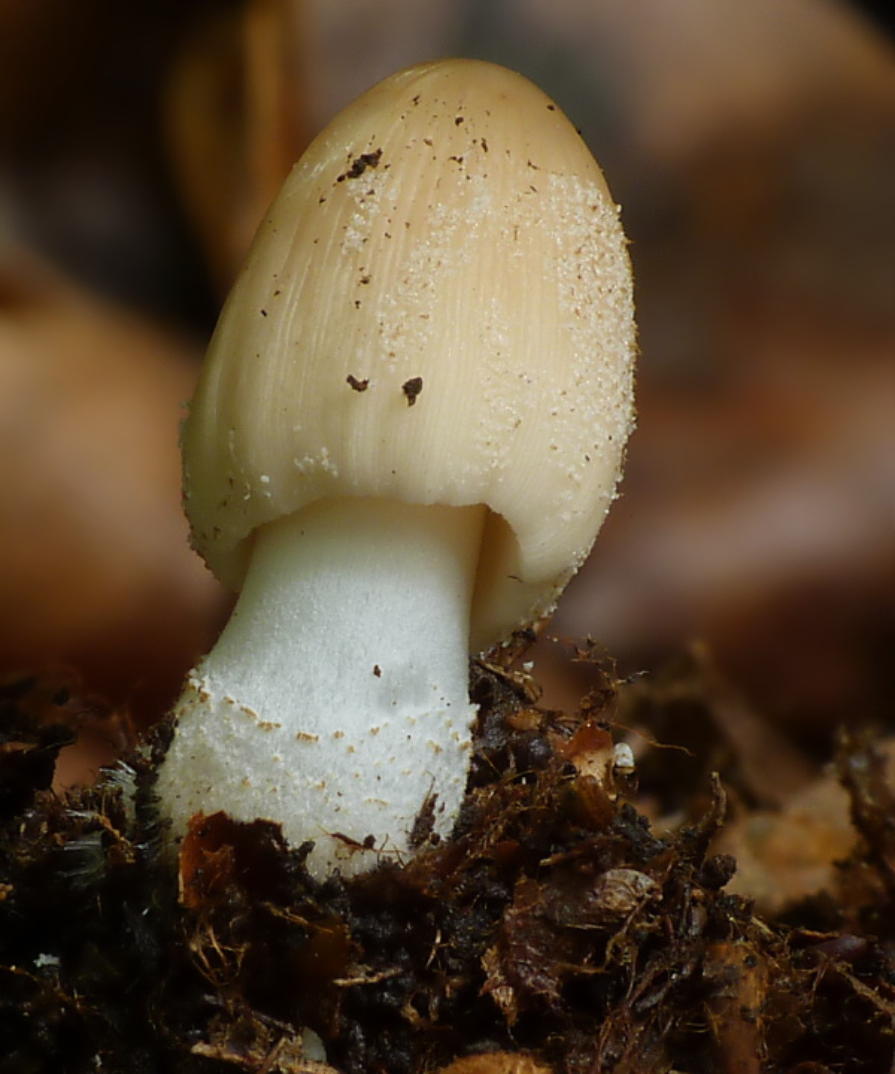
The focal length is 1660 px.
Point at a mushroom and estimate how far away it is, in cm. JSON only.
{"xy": [397, 454], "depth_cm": 6.9}
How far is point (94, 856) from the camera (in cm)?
7.4
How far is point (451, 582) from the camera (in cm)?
7.5
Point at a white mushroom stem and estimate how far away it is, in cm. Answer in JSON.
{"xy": [337, 683], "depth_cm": 7.3}
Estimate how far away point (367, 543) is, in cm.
7.4
